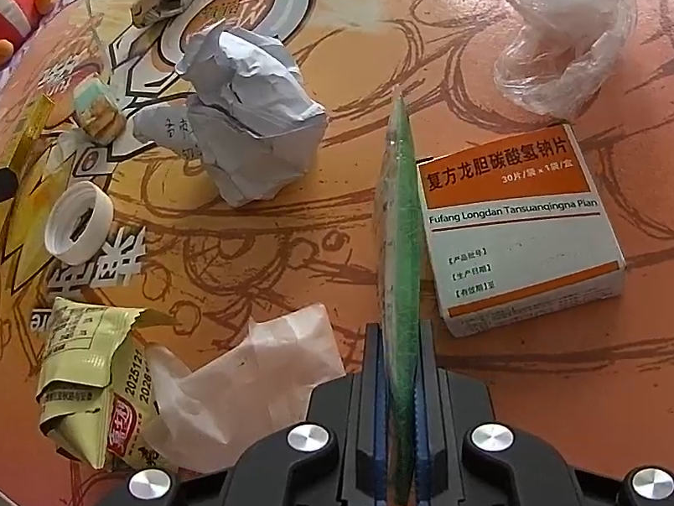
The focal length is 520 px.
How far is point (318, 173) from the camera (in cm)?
18.5
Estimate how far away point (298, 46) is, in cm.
22.9
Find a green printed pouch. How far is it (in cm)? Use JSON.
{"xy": [399, 234], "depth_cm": 11.2}
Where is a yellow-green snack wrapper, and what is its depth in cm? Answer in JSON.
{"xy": [97, 368], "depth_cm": 10.6}
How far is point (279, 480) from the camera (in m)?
0.07
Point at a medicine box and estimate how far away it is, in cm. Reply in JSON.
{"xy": [525, 234], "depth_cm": 13.2}
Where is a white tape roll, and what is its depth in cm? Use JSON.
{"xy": [76, 221], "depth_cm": 21.5}
